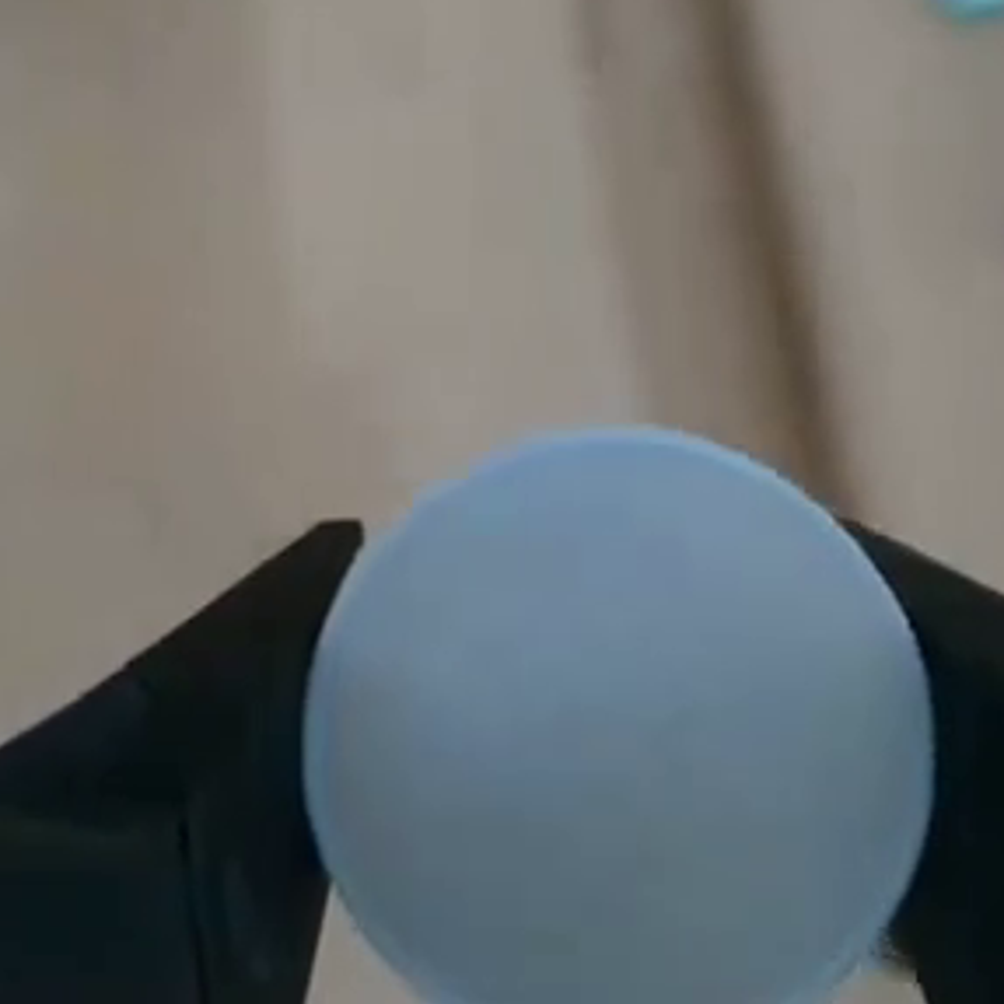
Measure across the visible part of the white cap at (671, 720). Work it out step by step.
Physical size ≈ 4.2 cm
Edges: (306, 720), (928, 720)
Size in the image = 928 - 306 = 622 px
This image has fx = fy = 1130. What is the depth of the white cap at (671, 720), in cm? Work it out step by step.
Distance = focal length × physical size / size in the image = 1130 × 4.2 / 622 = 7.6 cm
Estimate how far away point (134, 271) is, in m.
0.327
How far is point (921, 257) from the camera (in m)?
0.281
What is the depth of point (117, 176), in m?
0.334
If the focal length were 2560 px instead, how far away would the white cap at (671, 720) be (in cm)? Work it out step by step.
Distance = focal length × physical size / size in the image = 2560 × 4.2 / 622 = 17.3 cm
